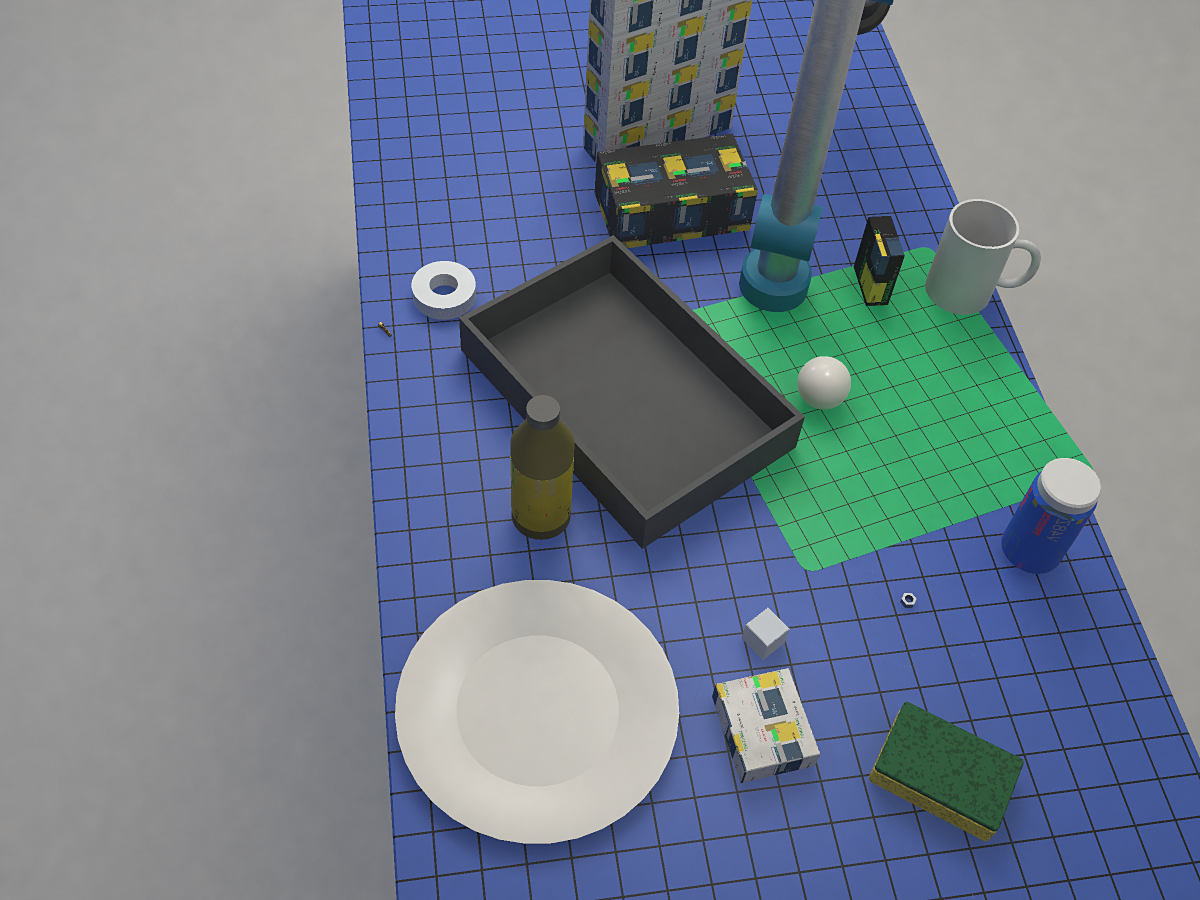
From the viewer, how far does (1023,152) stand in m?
2.82

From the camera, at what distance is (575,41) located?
1746 mm

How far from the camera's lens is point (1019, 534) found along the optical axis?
1265 mm

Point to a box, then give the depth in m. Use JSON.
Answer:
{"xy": [675, 190], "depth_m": 1.493}

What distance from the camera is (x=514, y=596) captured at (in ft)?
4.07

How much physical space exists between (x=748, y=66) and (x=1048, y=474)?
776 mm

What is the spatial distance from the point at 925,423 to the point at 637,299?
0.35 metres

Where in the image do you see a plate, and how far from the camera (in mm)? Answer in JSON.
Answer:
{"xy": [537, 711], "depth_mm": 1183}

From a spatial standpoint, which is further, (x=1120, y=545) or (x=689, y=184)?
(x=1120, y=545)

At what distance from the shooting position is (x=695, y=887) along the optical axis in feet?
3.61

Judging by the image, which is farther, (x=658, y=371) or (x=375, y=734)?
(x=375, y=734)

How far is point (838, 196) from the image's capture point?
5.239ft

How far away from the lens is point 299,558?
7.072ft

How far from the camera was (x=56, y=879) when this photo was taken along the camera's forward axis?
6.028ft

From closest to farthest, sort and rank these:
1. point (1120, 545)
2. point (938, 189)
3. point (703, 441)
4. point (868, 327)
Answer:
1. point (703, 441)
2. point (868, 327)
3. point (938, 189)
4. point (1120, 545)

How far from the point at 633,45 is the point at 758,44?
359 millimetres

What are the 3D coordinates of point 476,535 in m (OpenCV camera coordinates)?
(-0.123, 0.085, 1.292)

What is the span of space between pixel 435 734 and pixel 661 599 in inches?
10.00

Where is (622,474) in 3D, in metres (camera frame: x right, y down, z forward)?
(0.023, 0.025, 1.338)
